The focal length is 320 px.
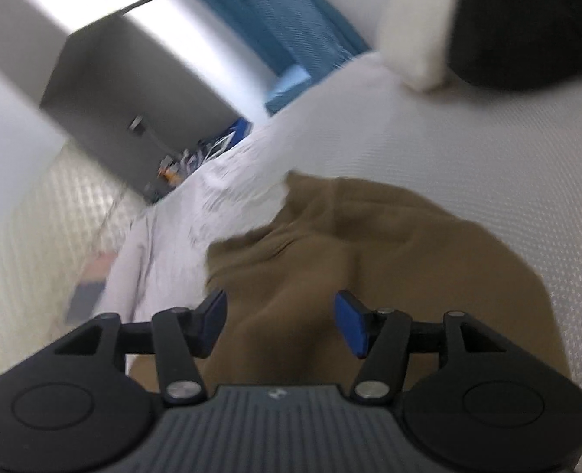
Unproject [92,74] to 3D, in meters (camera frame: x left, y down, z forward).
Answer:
(1.050, -0.850, 1.308)

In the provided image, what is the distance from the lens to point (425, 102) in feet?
1.362

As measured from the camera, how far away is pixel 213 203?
77.7 centimetres

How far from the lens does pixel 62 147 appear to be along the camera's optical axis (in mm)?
1131

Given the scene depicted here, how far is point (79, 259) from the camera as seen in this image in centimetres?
104.1

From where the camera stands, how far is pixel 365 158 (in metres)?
0.445

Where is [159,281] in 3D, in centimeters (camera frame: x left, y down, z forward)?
(33.1, 11.7, 76.2)

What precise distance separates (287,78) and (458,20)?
1.666 meters

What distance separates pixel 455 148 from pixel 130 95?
1.635 meters

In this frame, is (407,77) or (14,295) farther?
(14,295)

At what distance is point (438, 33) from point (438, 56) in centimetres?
3.4

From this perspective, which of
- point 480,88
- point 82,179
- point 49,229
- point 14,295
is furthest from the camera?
point 82,179

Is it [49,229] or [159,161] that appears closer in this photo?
[49,229]

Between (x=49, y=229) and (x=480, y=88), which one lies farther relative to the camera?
(x=49, y=229)

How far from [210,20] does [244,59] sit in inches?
14.38

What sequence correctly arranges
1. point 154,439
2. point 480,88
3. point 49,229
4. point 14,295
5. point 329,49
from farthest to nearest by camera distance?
point 329,49
point 49,229
point 14,295
point 480,88
point 154,439

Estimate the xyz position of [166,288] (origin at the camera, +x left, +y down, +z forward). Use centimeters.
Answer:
(29.0, 12.4, 70.8)

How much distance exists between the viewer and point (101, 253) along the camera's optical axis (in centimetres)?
107.2

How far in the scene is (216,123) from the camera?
1567 millimetres

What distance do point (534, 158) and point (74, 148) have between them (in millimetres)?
1575

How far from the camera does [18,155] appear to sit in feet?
3.219

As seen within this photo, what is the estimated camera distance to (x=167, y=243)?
86.4 centimetres

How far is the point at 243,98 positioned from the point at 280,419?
1.756 meters
